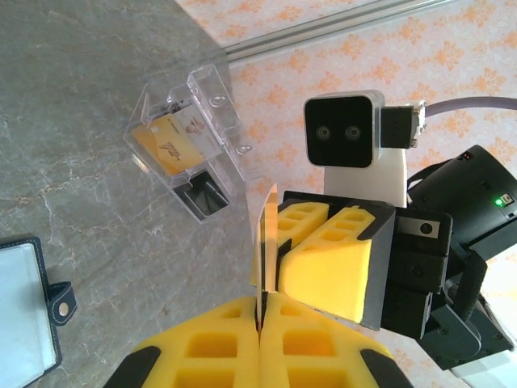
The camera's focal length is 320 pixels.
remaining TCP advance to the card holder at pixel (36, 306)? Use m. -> 0.102 m.
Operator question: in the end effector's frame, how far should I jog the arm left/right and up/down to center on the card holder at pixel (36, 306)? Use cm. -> 16.4 cm left, 10.4 cm down.
